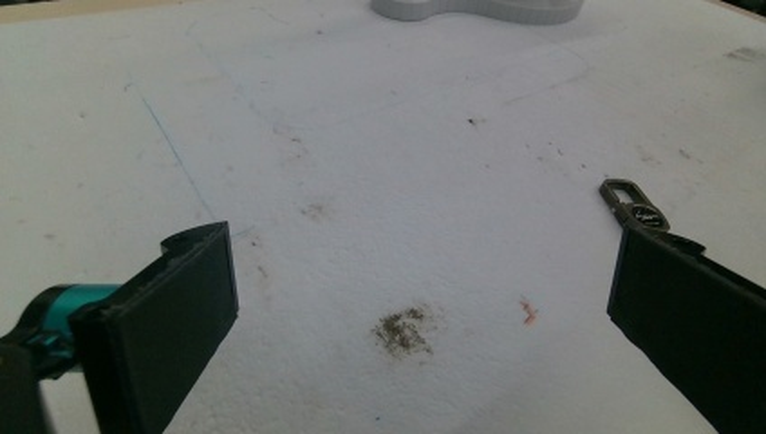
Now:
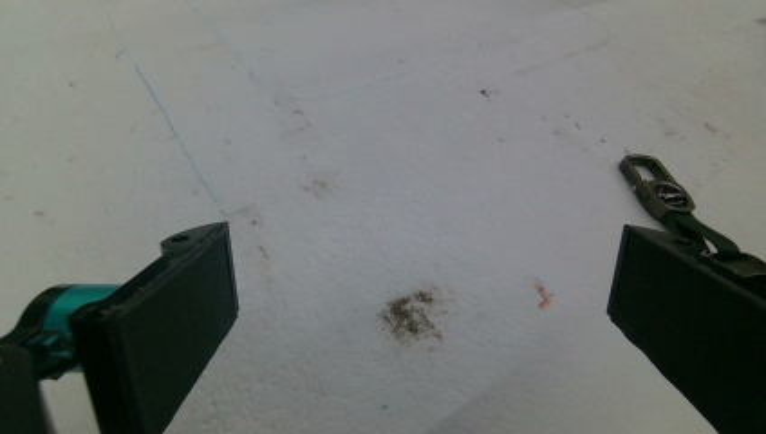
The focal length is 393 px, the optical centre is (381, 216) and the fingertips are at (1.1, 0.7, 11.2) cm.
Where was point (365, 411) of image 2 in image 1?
[359, 422]
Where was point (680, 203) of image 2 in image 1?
[656, 224]
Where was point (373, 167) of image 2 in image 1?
[366, 191]
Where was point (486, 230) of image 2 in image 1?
[474, 250]
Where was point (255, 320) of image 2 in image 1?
[254, 337]
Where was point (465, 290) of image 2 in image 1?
[454, 307]
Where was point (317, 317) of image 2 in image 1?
[313, 333]
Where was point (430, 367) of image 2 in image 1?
[422, 381]
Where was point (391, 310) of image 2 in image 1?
[383, 326]
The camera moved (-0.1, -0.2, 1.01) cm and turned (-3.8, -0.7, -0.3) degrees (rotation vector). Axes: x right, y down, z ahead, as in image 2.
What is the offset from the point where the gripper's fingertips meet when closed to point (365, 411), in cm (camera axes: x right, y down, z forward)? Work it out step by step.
In image 1: (359, 422)
Lens distortion: small
Without the rotation = (359, 422) rotated by (3.8, 0.7, 0.3) degrees = (363, 390)
Disparity in y = 390 − 411 = -21 px
Pixels from centre = 390 − 216 = 174 px
Depth = (focal length × move down − pixels from centre × move ahead) / disparity = (393 × (-0.2) − 174 × 1.01) / (-21) = (-78.6 − 175.74) / (-21) = -254.34 / (-21) = 12.1 cm
Right of the camera = (x − centre x) × depth / focal length = (365 − 381) × 12.1 / 393 = -0.5 cm
Down from the camera = (y − centre y) × depth / focal length = (411 − 216) × 12.1 / 393 = 6.0 cm
From the fingertips = (right, down, depth) − fingertips = (-0.5, 6.0, 12.1) − (1.1, 0.7, 11.2) = (-1.6, 5.3, 0.9) cm
Between the fingers? no
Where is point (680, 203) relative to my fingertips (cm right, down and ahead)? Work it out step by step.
In image 1: (656, 224)
Lens distortion: small
Without the rotation = (656, 224) rotated by (3.8, 0.7, 0.3) degrees = (663, 199)
Disparity in x = 663 − 680 = -17 px
Pixels from centre = 663 − 381 = 282 px
Depth = (focal length × move right − pixels from centre × move ahead) / disparity = (393 × (-0.1) − 282 × 1.01) / (-17) = (-39.3 − 284.82) / (-17) = -324.12 / (-17) = 19.1 cm
Right of the camera ≈ 14.7 cm
Down from the camera ≈ -0.6 cm
From the fingertips = (right, down, depth) − fingertips = (14.7, -0.6, 19.1) − (1.1, 0.7, 11.2) = (13.6, -1.3, 7.9) cm
Between the fingers? no
